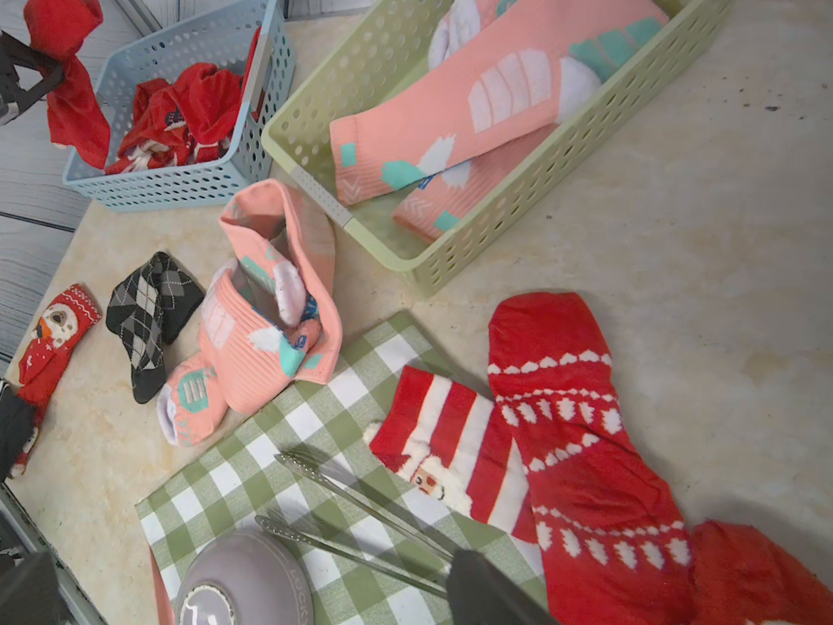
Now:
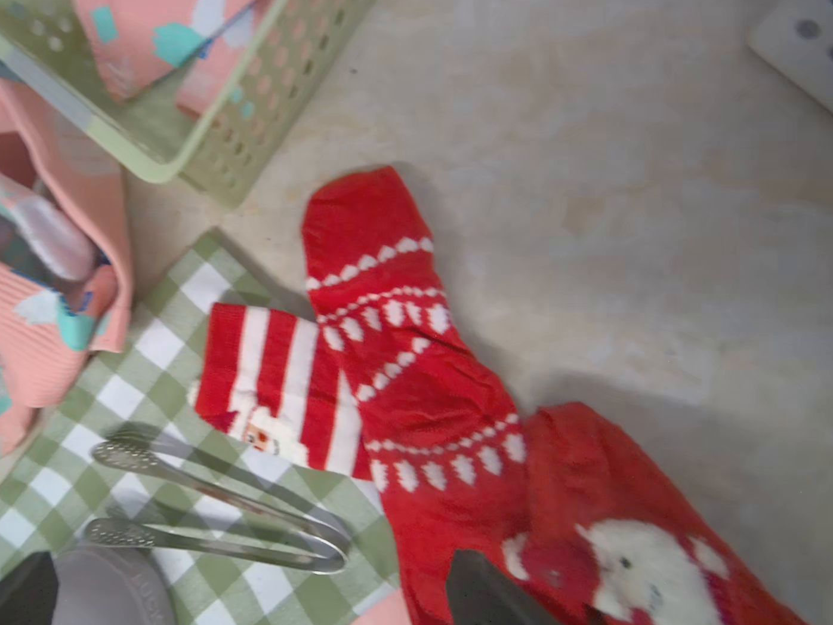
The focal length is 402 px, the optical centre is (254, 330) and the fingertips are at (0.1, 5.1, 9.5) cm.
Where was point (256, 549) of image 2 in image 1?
[405, 577]
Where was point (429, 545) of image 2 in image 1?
[585, 612]
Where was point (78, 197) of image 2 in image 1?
[315, 268]
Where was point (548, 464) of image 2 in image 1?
[717, 566]
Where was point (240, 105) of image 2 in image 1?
[465, 230]
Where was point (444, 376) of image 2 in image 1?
[611, 471]
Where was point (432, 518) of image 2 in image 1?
[591, 587]
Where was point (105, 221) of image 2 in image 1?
[327, 287]
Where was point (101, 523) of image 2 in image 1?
[264, 520]
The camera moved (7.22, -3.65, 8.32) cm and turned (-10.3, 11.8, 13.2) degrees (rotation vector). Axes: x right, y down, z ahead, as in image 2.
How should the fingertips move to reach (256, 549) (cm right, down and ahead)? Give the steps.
In image 1: (405, 577)
Lens distortion: small
With the camera's turn undone = (405, 577) rotated by (10.3, -11.8, -13.2) degrees = (346, 450)
Disparity in y = 450 − 549 = -99 px
Pixels from centre = 450 − 330 = 120 px
Depth = (focal length × move down − pixels from centre × move ahead) / disparity = (402 × (-3.65) − 120 × 8.32) / (-99) = (-1467.3 − 998.4) / (-99) = -2465.7 / (-99) = 24.9 cm
Right of the camera ≈ 0.1 cm
Down from the camera ≈ 12.6 cm
Offset = (right, down, depth) − fingertips = (0.1, 12.6, 24.9) − (0.1, 5.1, 9.5) = (0.0, 7.5, 15.4) cm
Between the fingers? no
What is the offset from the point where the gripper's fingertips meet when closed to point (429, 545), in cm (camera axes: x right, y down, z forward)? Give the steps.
In image 1: (585, 612)
Lens distortion: small
With the camera's turn undone = (585, 612) rotated by (10.3, -11.8, -13.2) degrees = (481, 432)
Disparity in y = 432 − 545 = -113 px
Pixels from centre = 432 − 330 = 102 px
Depth = (focal length × move down − pixels from centre × move ahead) / disparity = (402 × (-3.65) − 102 × 8.32) / (-113) = (-1467.3 − 848.64) / (-113) = -2315.94 / (-113) = 20.5 cm
Right of the camera ≈ 8.9 cm
Down from the camera ≈ 10.2 cm
Offset = (right, down, depth) − fingertips = (8.9, 10.2, 20.5) − (0.1, 5.1, 9.5) = (8.8, 5.1, 11.0) cm
Between the fingers? no
